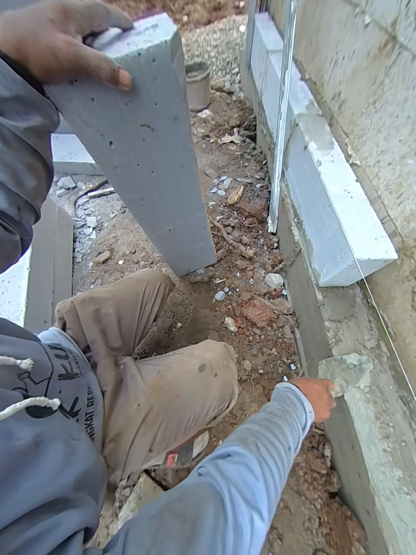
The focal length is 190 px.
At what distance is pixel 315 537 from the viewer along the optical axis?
484mm

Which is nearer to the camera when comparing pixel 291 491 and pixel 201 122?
pixel 291 491

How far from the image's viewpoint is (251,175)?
3.402 feet

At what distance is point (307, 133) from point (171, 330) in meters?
0.879

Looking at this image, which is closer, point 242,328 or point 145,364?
point 145,364

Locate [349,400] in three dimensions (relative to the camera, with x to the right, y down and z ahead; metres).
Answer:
(0.364, 0.317, 0.478)

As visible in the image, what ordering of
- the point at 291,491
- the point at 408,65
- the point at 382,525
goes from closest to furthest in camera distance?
the point at 382,525 < the point at 408,65 < the point at 291,491

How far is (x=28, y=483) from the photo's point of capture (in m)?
0.143

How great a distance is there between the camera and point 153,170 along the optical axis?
1.152 feet

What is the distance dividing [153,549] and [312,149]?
893 millimetres

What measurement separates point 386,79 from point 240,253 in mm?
636

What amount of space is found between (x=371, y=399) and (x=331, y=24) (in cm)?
123.9

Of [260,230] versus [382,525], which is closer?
[382,525]

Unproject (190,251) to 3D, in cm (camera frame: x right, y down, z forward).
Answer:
(-6.1, -8.9, 62.6)

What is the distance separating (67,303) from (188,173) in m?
0.400

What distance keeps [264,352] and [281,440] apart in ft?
1.384

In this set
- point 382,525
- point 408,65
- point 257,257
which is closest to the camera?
point 382,525

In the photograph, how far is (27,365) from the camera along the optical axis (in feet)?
0.622

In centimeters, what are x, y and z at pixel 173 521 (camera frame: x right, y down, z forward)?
(-3.3, 23.3, 17.7)

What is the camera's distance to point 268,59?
3.177 feet

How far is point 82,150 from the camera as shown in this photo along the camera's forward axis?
40.56 inches

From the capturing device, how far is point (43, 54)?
19.7 cm

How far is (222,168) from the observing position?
3.502 feet
